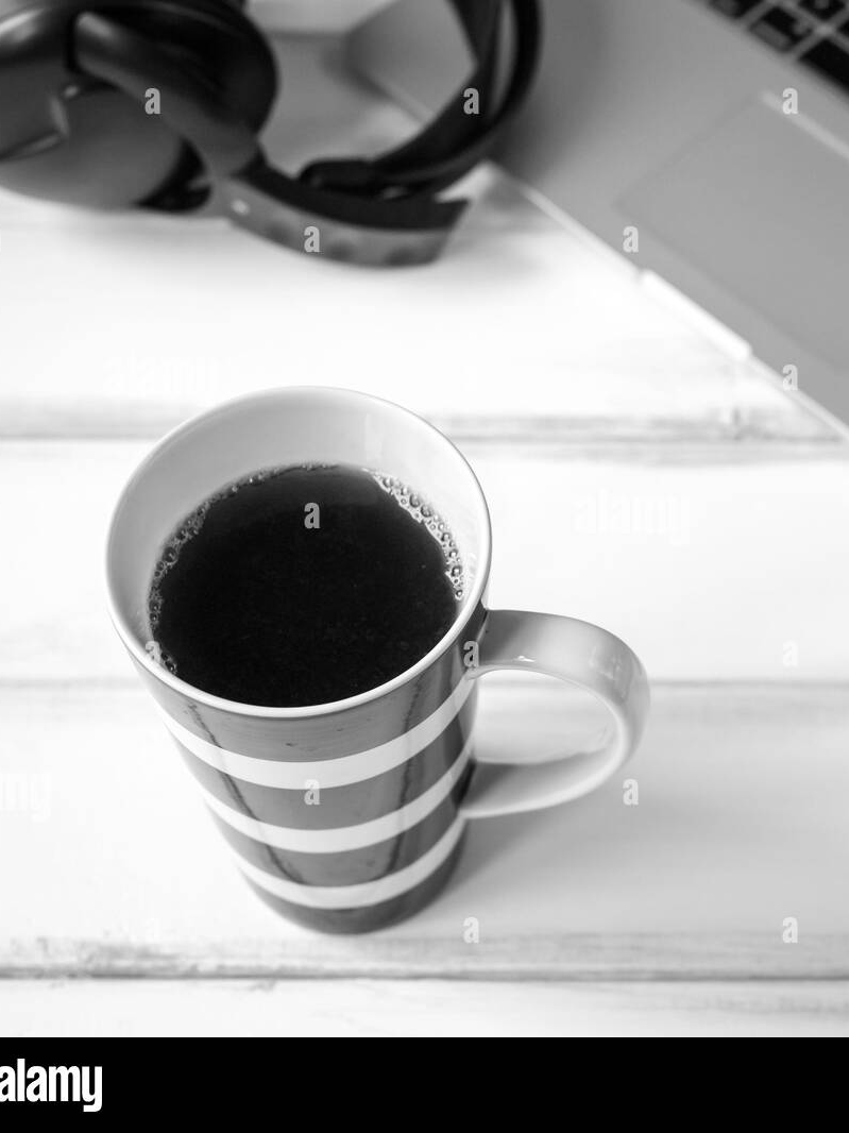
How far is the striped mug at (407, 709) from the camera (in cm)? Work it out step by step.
Edge pixels: (140, 465), (425, 901)
Real span ~ 15.7 cm
Span in the image = sqrt((425 - 140)**2 + (901 - 465)**2) = 521 px
Focal length ~ 1440 px
Distance = focal length * real span / span in the image = 1440 * 15.7 / 521 = 43.4 cm
